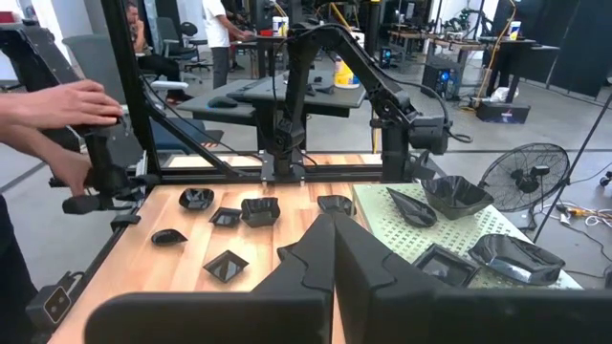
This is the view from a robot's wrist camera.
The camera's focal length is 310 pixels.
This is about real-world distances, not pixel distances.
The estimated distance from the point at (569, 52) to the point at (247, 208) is 18.3 ft.
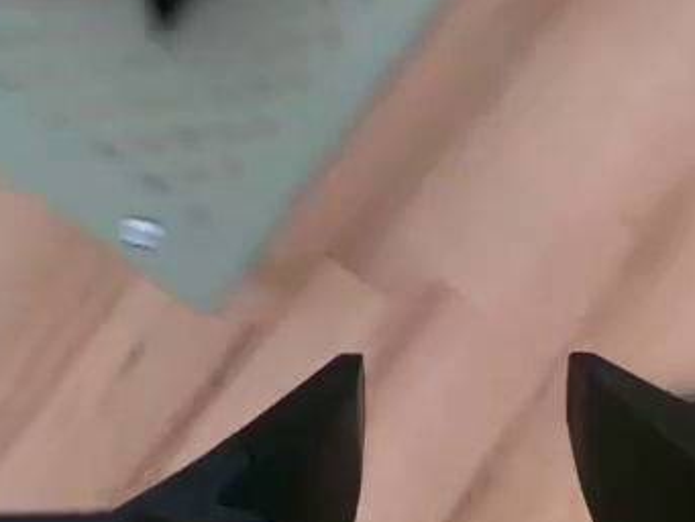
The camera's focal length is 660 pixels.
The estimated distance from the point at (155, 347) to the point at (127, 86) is 0.6 ft.
